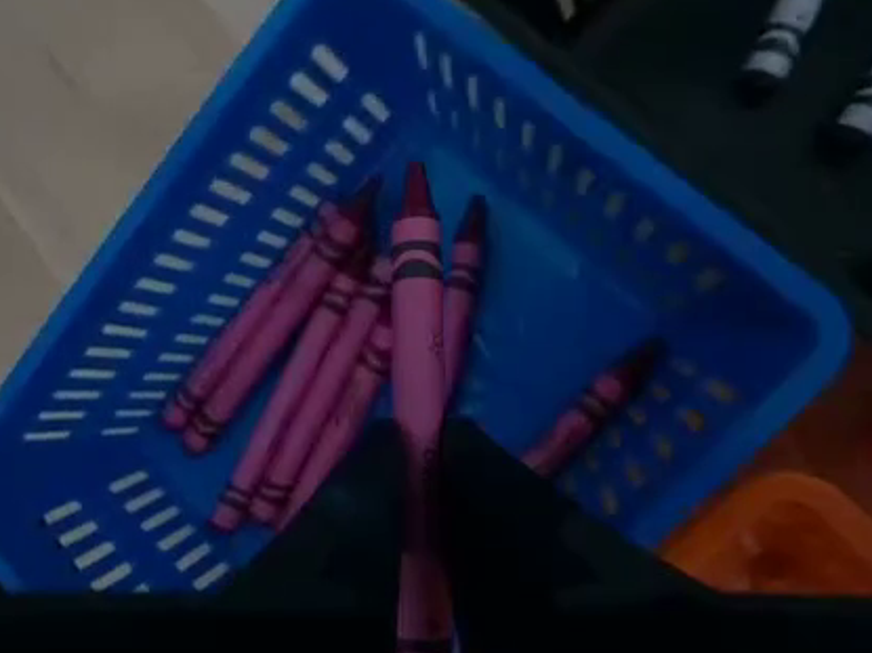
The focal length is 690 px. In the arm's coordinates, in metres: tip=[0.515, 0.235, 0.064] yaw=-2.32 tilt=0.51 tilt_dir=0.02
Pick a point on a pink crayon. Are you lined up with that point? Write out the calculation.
Pink crayon: pixel (301, 288)
Spot straight below the gripper: (494, 398)
Offset right in the picture ≈ -0.048 m
Offset up in the picture ≈ 0.028 m
Picture right, in the arm's axes = (cos(yaw), sin(yaw)) = (cos(-2.32), sin(-2.32)) = (-0.681, -0.732)
Picture up, in the arm's axes = (-sin(yaw), cos(yaw)) = (0.732, -0.681)
Move = offset right × picture right + offset up × picture up = -0.048 × (-0.681, -0.732) + 0.028 × (0.732, -0.681) = (0.053, 0.016) m
New position = tip + move = (0.515, 0.235) + (0.053, 0.016) = (0.568, 0.251) m
Length of the move = √(0.053² + 0.016²) = 0.055 m
Lined up (within 0.02 m)? 0.055 ≥ 0.02, so no
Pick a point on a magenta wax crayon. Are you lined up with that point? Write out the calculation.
Magenta wax crayon: pixel (204, 376)
Spot straight below the gripper: (494, 398)
Offset right in the picture ≈ -0.077 m
Offset up in the picture ≈ 0.003 m
Picture right, in the arm's axes = (cos(yaw), sin(yaw)) = (cos(-2.32), sin(-2.32)) = (-0.681, -0.732)
Picture up, in the arm's axes = (-sin(yaw), cos(yaw)) = (0.732, -0.681)
Move = offset right × picture right + offset up × picture up = -0.077 × (-0.681, -0.732) + 0.003 × (0.732, -0.681) = (0.055, 0.054) m
New position = tip + move = (0.515, 0.235) + (0.055, 0.054) = (0.570, 0.289) m
Length of the move = √(0.055² + 0.054²) = 0.077 m
Lined up (within 0.02 m)? 0.077 ≥ 0.02, so no
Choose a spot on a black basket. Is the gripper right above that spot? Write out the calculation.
Black basket: pixel (641, 36)
Spot straight below the gripper: (494, 398)
Offset right in the picture ≈ 0.034 m
Offset up in the picture ≈ 0.085 m
Picture right, in the arm's axes = (cos(yaw), sin(yaw)) = (cos(-2.32), sin(-2.32)) = (-0.681, -0.732)
Picture up, in the arm's axes = (-sin(yaw), cos(yaw)) = (0.732, -0.681)
Move = offset right × picture right + offset up × picture up = 0.034 × (-0.681, -0.732) + 0.085 × (0.732, -0.681) = (0.039, -0.083) m
New position = tip + move = (0.515, 0.235) + (0.039, -0.083) = (0.554, 0.152) m
Length of the move = √(0.039² + (-0.083)²) = 0.092 m
Lined up (within 0.02 m)? 0.092 ≥ 0.02, so no
